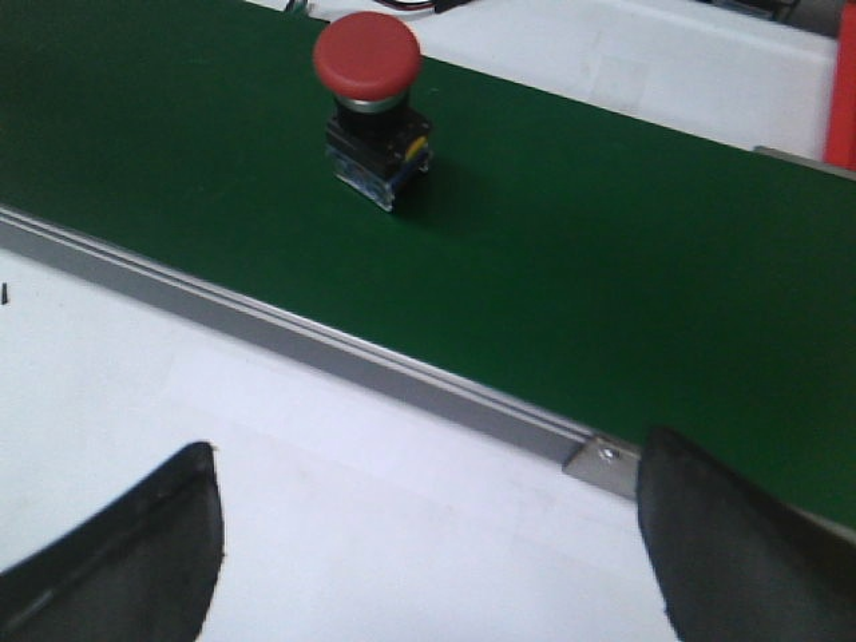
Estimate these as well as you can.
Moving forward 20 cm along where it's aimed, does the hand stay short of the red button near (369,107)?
No

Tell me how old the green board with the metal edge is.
Can't tell from the photo.

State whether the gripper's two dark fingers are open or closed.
The gripper's fingers are open, with a wide gap between them.

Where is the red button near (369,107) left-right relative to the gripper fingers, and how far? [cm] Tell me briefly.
2.3 cm left.

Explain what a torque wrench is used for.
A torque wrench is used to tighten nuts and bolts to a specific torque.

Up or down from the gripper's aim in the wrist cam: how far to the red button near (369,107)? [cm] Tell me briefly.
A correction of 5.5 cm up.

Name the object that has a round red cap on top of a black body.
A push button switch

